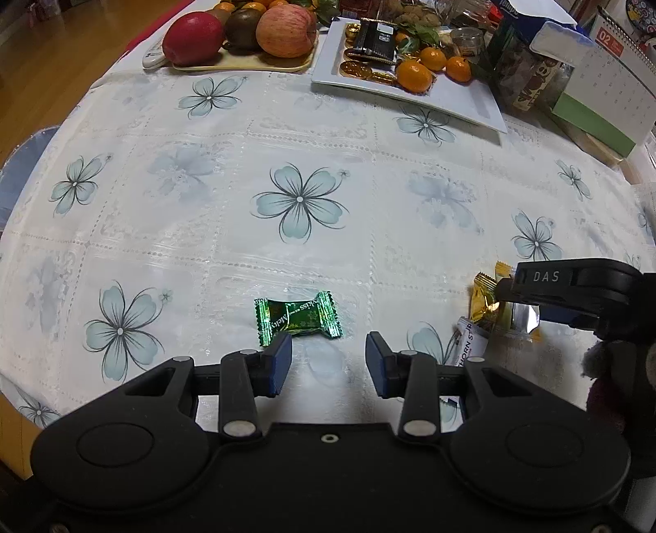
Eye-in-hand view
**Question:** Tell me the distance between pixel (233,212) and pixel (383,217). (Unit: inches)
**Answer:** 5.1 inches

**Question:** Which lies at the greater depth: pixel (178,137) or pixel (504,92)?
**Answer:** pixel (504,92)

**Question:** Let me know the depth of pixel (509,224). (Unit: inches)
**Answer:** 11.1 inches

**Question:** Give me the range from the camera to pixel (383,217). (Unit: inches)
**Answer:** 10.3 inches

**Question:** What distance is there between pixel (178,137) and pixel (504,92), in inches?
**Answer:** 17.7 inches

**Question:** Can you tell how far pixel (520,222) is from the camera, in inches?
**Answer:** 11.3 inches

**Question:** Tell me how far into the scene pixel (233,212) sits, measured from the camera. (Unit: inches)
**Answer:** 9.7 inches

